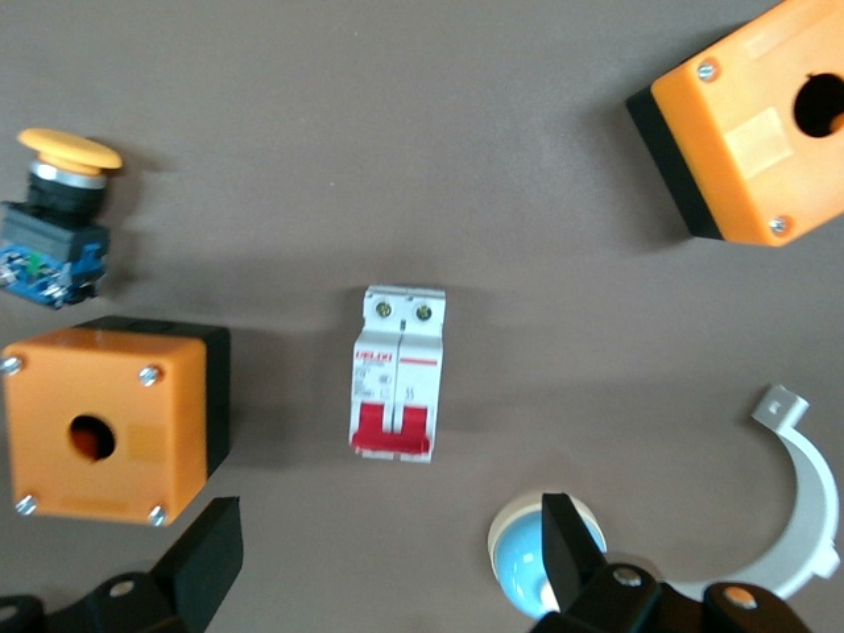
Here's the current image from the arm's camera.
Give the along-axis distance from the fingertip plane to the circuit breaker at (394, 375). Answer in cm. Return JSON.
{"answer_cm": 4.7}

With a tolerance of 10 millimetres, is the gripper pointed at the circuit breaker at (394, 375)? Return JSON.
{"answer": false}

